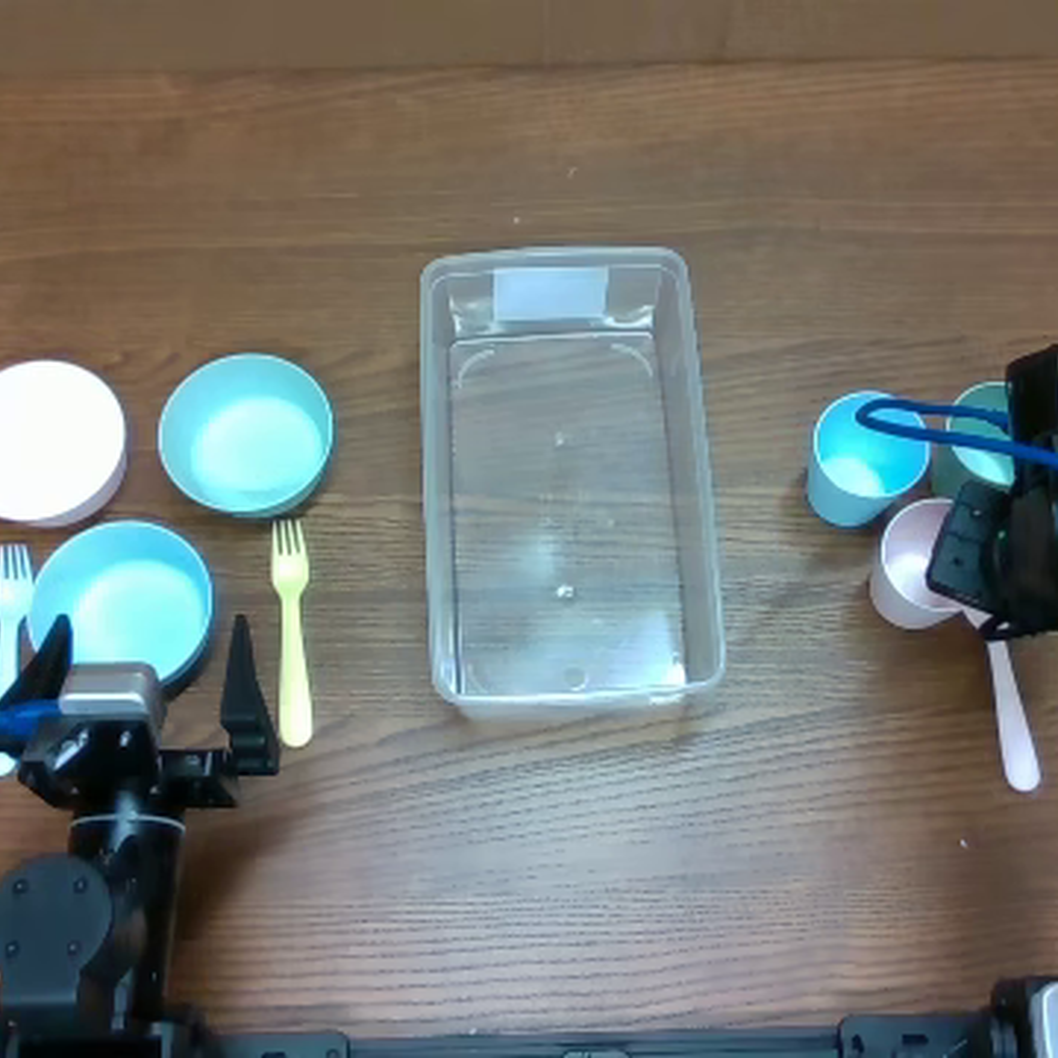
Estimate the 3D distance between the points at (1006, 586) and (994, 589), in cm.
2.2
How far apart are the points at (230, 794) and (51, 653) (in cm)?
12.5
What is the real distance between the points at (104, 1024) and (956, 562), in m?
0.52
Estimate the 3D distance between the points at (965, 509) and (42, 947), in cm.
54.6
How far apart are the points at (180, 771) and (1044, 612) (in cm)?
49.0
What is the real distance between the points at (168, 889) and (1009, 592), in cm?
48.3
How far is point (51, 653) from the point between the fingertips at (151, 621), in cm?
5.6
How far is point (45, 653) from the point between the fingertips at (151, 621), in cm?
5.9
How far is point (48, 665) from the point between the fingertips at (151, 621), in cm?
6.0
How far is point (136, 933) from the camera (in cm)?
62.5
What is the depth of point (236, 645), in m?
0.73
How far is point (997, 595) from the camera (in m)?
0.78
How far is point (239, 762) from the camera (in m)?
0.73
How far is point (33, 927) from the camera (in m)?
0.58
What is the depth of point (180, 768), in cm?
68.4
